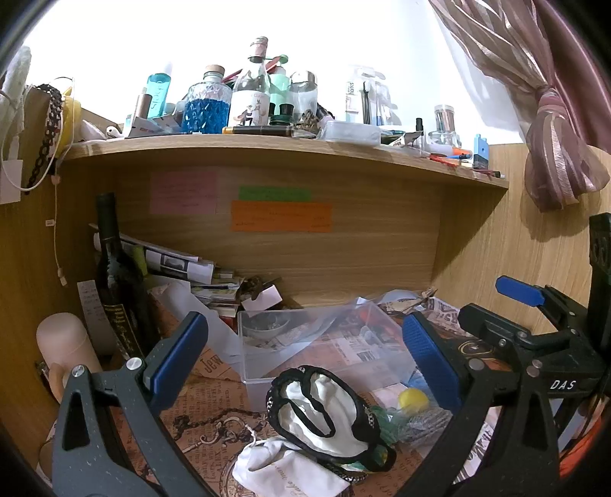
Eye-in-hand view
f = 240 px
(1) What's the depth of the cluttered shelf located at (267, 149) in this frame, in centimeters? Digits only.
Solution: 23.7
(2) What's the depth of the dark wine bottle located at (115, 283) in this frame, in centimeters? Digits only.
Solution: 21.0
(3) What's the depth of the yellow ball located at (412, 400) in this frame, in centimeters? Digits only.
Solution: 23.3
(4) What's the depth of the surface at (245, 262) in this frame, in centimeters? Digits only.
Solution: 47.5
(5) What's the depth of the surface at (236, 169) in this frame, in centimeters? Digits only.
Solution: 42.7
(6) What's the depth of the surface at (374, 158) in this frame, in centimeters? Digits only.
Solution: 26.0
